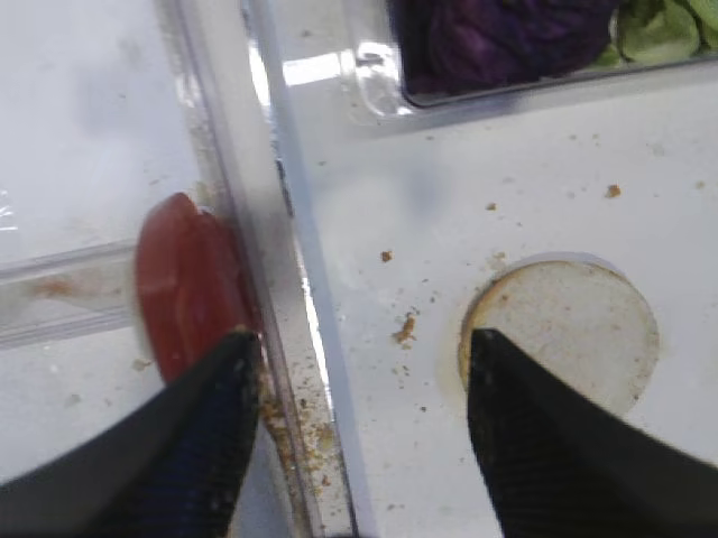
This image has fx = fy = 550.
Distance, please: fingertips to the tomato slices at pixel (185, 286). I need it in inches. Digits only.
3.1
